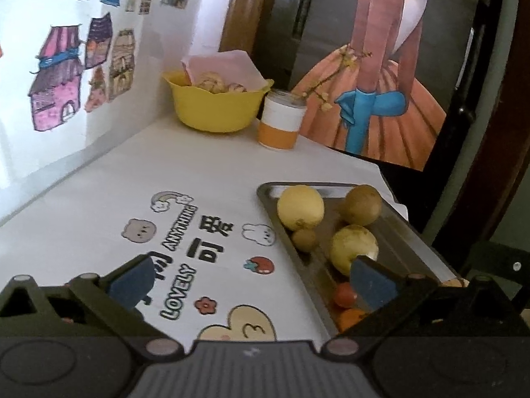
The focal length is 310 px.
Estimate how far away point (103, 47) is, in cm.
31.8
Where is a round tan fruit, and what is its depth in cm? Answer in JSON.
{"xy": [301, 207], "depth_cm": 33.9}
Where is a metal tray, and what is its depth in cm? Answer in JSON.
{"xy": [405, 253], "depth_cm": 35.3}
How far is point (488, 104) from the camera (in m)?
0.84
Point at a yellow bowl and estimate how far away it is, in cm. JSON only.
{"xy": [200, 109], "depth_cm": 53.2}
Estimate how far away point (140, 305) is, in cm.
21.6
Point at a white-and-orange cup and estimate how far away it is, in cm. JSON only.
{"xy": [285, 109], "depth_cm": 54.9}
